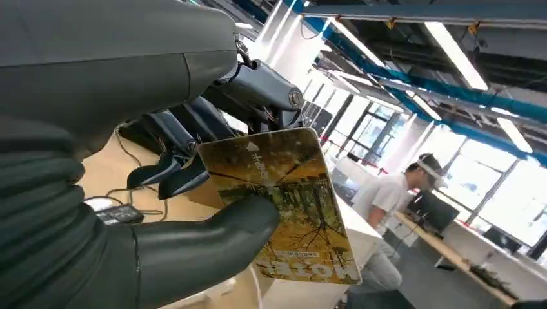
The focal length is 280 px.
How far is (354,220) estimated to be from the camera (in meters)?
0.658

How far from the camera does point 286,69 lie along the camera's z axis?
147.27 inches

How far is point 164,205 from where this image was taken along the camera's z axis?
76.8 cm

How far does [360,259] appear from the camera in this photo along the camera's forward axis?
655 millimetres
